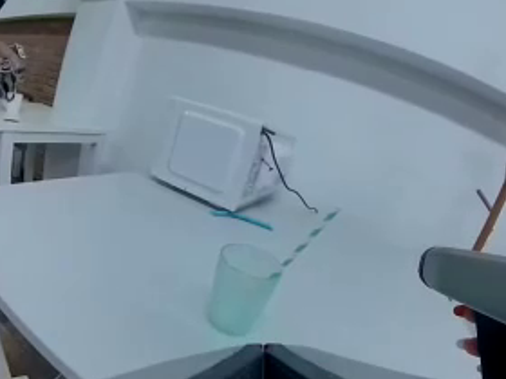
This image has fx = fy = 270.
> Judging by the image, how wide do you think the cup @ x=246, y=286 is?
65 millimeters
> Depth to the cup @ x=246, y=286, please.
287 millimeters
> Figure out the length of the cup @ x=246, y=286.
115 millimeters
